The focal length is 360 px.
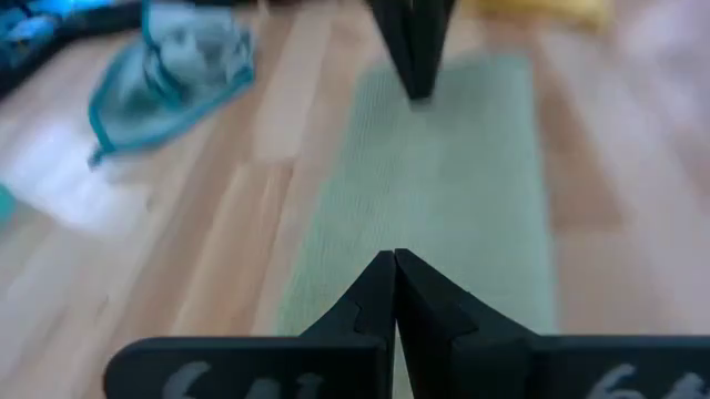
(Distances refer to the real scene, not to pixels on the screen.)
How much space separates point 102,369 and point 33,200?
18.6 cm

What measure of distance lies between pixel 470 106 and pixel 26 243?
31.5cm

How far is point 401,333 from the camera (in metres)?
0.093

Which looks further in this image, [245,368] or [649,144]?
[649,144]

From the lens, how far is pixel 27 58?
45.5cm

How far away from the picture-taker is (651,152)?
18.1 centimetres

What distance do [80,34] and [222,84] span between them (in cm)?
35.9

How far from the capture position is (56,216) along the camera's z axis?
0.841ft

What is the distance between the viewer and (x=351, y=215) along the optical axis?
197 millimetres

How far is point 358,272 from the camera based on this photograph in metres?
0.174

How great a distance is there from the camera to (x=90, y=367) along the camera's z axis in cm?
17.2

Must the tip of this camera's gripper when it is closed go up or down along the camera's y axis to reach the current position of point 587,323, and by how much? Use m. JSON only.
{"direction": "down", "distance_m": 0.027}

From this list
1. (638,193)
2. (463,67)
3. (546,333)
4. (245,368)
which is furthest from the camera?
(463,67)

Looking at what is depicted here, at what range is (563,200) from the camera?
175 mm

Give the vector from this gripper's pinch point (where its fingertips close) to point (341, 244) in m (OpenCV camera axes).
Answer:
(-0.019, 0.002, 0.077)

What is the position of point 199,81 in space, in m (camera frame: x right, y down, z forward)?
(-0.136, -0.104, 0.306)

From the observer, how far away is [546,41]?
26.1 centimetres

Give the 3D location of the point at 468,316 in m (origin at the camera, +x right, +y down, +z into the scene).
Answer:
(0.020, 0.020, 0.064)

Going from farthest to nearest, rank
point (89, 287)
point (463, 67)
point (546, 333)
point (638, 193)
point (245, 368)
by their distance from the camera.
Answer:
point (463, 67) > point (89, 287) > point (638, 193) > point (546, 333) > point (245, 368)

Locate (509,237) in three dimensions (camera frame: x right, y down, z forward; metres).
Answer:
(0.071, 0.016, 0.168)

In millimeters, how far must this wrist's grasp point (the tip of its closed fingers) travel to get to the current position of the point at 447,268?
64

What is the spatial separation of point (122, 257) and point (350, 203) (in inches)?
5.60

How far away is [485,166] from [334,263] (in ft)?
0.322

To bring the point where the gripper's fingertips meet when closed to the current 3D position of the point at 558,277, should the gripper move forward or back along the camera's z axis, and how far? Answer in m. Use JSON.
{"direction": "forward", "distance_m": 0.042}

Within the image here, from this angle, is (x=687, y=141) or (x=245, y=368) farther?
(x=687, y=141)

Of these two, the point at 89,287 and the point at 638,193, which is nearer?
the point at 638,193

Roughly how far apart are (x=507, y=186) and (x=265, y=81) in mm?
226
